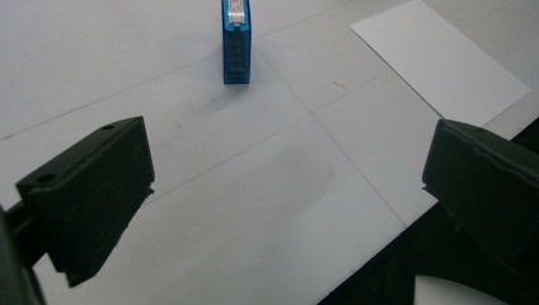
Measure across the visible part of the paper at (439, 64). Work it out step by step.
Physical span ~ 14.5 cm
Opposite edges: (379, 15), (498, 112)
Span in pixels = sqrt((498 - 379)**2 + (112 - 15)**2) = 154 px
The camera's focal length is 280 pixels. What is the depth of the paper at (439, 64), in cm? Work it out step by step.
Distance from the camera = focal length * physical span / span in pixels = 280 * 14.5 / 154 = 26.4 cm
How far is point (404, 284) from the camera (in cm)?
17.0
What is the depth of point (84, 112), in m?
0.198
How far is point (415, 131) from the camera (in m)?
0.223
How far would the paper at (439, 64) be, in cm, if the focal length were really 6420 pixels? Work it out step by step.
Distance from the camera = focal length * physical span / span in pixels = 6420 * 14.5 / 154 = 604.5 cm
